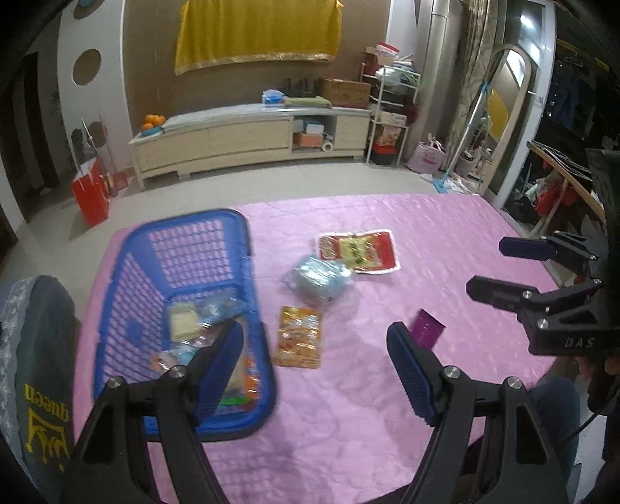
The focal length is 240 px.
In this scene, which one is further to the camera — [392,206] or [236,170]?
[236,170]

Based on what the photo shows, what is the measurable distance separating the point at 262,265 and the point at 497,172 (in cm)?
201.5

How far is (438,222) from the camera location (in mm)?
518

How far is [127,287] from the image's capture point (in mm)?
219

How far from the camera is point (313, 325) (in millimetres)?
316

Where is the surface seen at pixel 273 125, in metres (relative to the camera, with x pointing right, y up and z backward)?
(-0.261, 0.846, -1.308)

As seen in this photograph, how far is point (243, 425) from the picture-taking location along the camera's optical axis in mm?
127

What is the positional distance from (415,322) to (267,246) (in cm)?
27.7

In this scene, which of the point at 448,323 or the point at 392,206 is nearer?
the point at 448,323

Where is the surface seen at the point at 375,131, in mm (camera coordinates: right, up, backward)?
(439, 932, -1507)

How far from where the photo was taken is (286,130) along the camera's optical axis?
1.36m

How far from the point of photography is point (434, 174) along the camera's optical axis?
5.491 feet

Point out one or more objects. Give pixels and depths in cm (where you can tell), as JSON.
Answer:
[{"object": "small purple pack", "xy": [426, 328], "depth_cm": 31.5}, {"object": "red bag", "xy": [89, 194]}, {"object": "orange pack", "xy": [298, 337], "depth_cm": 30.1}, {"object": "pale blue pack", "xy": [320, 277], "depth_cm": 33.8}, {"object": "red pack", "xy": [359, 250], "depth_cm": 38.9}, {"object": "long cabinet", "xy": [252, 132], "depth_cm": 129.6}]

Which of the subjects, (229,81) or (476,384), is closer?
(476,384)

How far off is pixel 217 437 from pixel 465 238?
23.24 inches

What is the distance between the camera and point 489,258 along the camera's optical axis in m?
0.45

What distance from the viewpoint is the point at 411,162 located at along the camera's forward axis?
1.66 metres

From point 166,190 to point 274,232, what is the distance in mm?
1272
